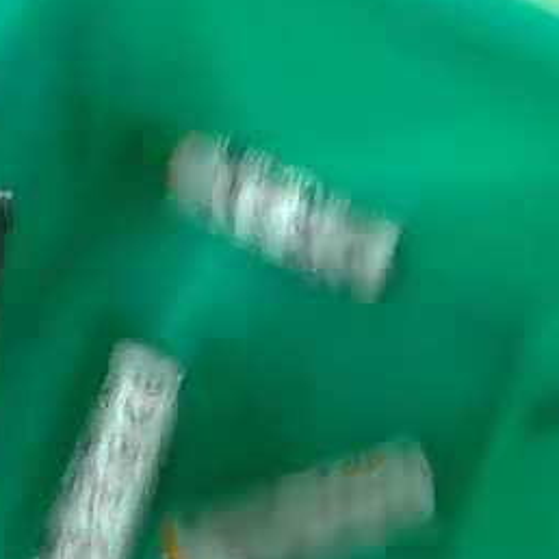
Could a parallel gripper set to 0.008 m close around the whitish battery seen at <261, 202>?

no

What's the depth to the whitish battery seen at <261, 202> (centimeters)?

roughly 18.8 cm

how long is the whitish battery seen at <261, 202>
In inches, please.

roughly 2.1 in

